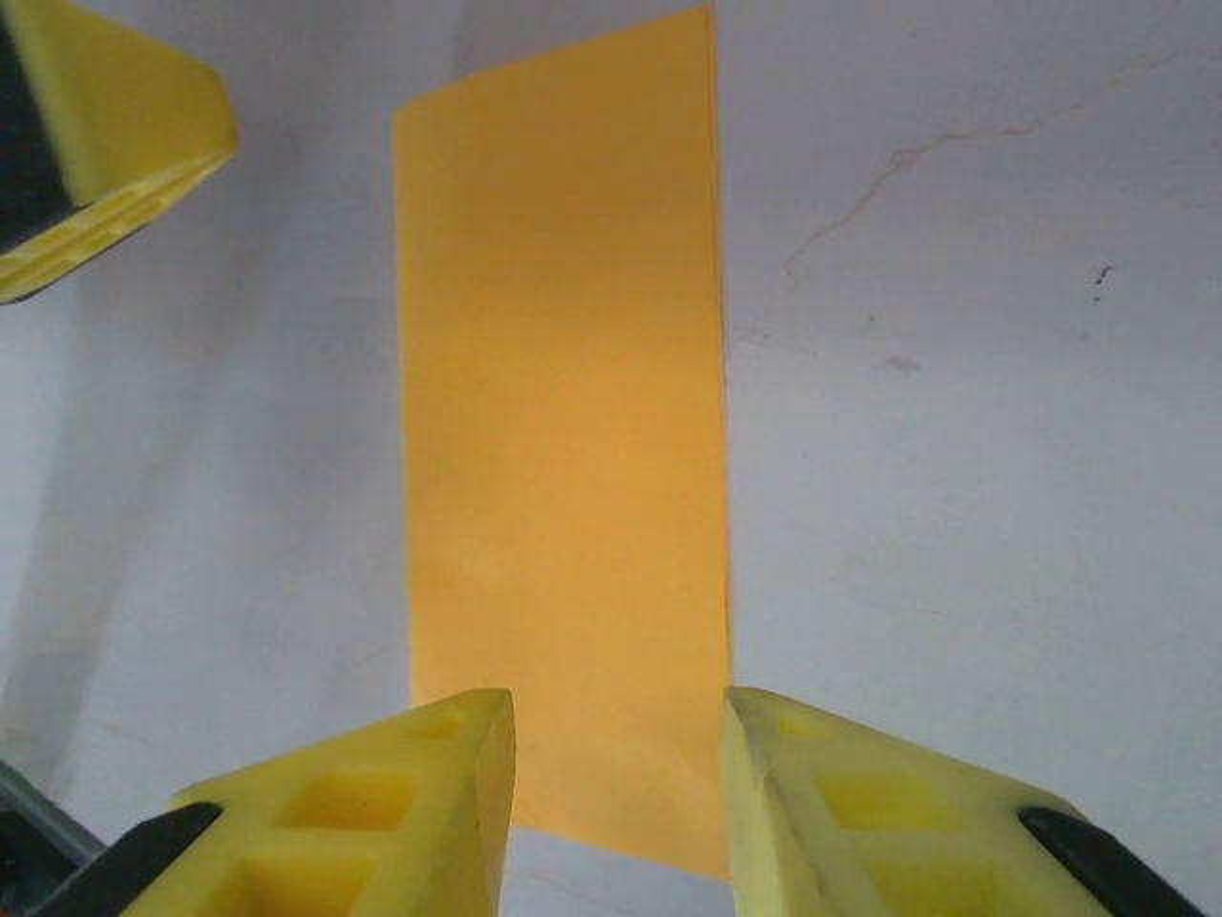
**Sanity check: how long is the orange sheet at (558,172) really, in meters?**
0.20 m

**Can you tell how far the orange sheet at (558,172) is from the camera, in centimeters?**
19 cm

